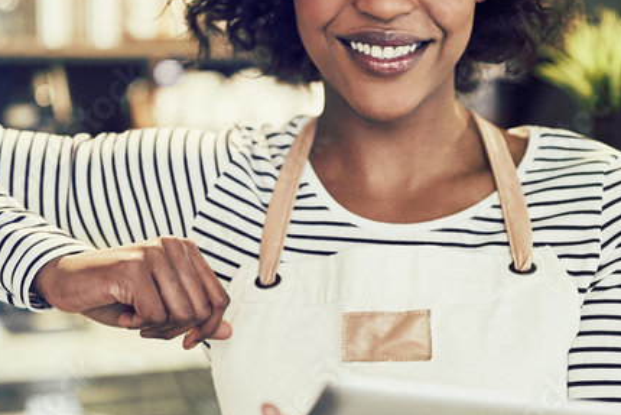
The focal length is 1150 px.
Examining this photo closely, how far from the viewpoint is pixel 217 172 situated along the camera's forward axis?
1198 mm

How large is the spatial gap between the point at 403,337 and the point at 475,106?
2.41m

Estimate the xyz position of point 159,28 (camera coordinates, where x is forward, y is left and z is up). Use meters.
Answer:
(3.14, 0.41, 0.49)

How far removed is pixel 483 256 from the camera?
1.09 metres

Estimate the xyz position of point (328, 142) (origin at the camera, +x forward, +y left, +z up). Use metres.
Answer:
(1.20, -0.02, 0.07)

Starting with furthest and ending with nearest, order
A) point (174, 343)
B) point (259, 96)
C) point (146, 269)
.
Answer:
point (259, 96), point (174, 343), point (146, 269)

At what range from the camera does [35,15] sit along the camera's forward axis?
3.14 m

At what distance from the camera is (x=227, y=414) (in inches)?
44.9

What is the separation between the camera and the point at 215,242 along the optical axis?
1.17 m

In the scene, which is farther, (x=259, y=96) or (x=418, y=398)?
(x=259, y=96)

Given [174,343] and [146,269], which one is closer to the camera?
[146,269]

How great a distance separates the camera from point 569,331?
105 centimetres

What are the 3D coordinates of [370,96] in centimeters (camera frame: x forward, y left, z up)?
(108, -6, 10)

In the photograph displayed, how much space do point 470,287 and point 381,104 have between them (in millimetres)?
191

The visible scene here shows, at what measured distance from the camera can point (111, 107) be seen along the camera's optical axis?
3208 millimetres

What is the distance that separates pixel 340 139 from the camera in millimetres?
1192

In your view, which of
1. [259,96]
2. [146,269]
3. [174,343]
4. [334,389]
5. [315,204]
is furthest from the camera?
[259,96]

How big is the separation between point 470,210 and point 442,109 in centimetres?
12

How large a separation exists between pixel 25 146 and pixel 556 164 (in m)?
0.56

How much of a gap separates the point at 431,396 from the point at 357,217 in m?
0.42

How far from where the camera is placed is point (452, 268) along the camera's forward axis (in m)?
1.09

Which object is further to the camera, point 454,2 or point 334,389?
point 454,2

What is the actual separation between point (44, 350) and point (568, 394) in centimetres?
87
